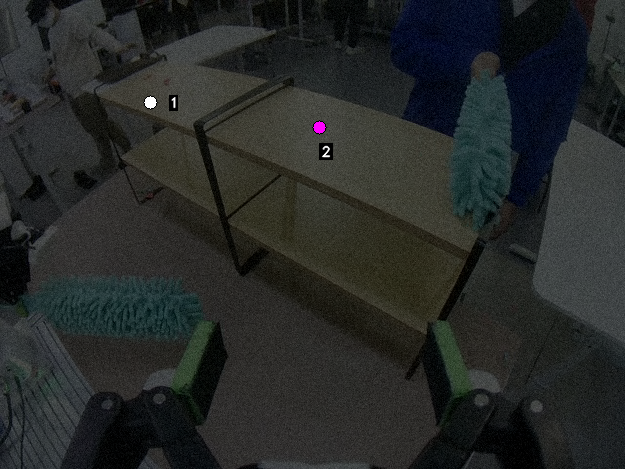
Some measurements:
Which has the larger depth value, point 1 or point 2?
point 1

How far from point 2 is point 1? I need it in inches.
13.9

